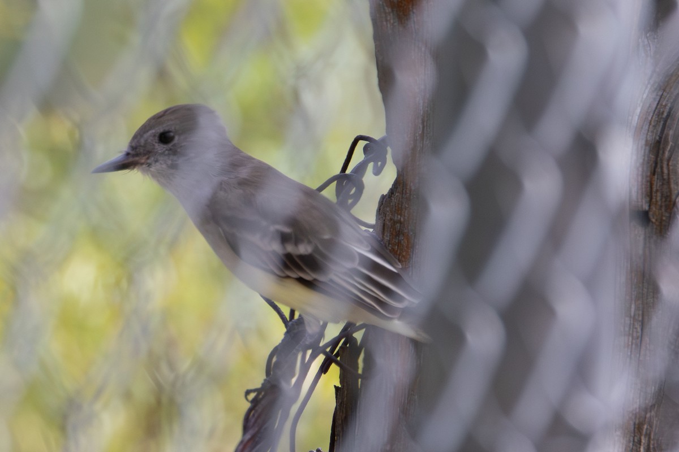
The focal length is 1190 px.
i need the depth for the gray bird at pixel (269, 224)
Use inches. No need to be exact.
Roughly 19in.

